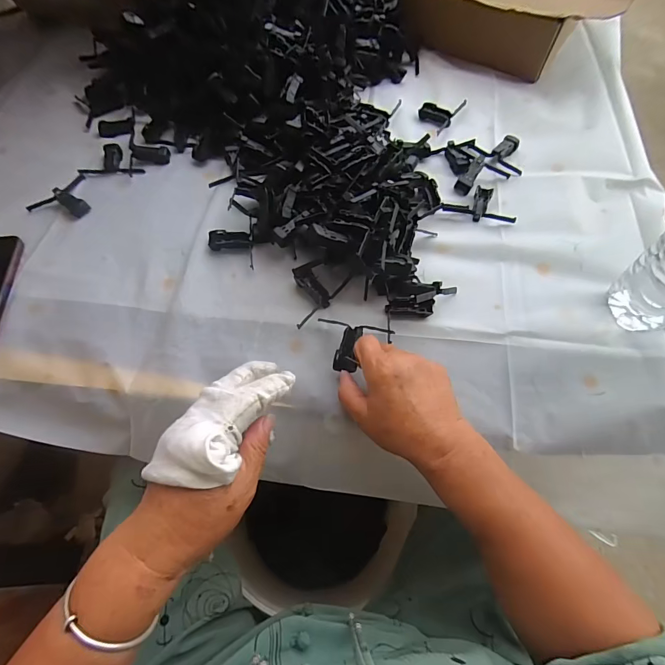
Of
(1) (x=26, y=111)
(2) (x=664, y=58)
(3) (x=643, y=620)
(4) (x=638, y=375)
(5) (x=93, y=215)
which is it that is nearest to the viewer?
(3) (x=643, y=620)

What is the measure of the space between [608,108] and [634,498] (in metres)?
0.512

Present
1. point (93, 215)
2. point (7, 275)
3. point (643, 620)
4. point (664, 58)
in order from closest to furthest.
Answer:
point (643, 620), point (7, 275), point (93, 215), point (664, 58)

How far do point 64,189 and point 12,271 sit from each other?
123 millimetres

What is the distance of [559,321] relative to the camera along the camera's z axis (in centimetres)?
39.9

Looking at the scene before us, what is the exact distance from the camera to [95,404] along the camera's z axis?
1.222 ft

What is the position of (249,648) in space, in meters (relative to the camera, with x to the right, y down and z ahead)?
(-0.066, 0.251, 0.290)

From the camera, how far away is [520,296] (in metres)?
0.416

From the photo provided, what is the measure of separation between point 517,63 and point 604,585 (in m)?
0.668

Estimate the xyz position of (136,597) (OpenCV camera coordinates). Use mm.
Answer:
(-115, 155, 215)

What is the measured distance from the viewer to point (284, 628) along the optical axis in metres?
0.306

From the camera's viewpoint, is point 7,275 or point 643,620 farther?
point 7,275

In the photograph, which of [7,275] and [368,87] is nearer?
[7,275]

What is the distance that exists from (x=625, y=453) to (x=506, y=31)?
22.95 inches

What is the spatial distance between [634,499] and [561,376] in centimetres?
11.9

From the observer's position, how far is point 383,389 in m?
0.297

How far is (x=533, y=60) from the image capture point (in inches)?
22.50

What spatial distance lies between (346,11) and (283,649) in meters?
0.731

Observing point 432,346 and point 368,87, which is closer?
point 432,346

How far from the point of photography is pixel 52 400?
0.373 metres

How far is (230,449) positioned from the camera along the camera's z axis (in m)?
0.243

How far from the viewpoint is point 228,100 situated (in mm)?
521

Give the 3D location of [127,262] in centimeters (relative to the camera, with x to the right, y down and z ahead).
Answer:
(-23.9, -8.0, 44.9)
